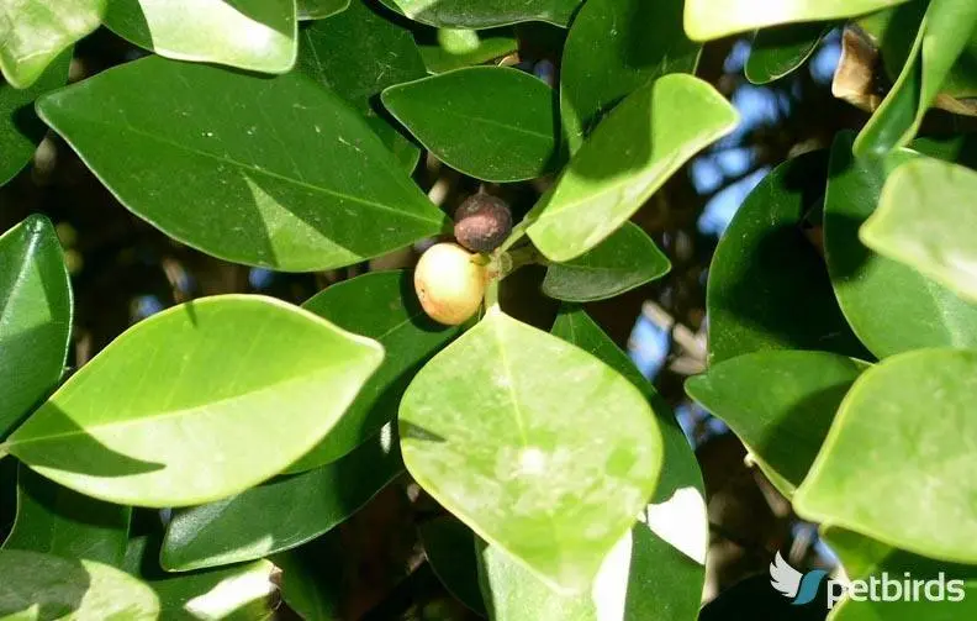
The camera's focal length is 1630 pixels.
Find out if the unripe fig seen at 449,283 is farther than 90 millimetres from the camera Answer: Yes.
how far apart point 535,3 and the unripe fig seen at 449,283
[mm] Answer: Approx. 42 millimetres.
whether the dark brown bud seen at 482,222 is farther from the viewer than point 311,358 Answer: Yes.
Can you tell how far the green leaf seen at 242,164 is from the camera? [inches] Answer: Approx. 8 inches.
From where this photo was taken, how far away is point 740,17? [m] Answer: Approx. 0.17 metres.
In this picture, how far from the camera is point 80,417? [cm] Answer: Approx. 20 centimetres.
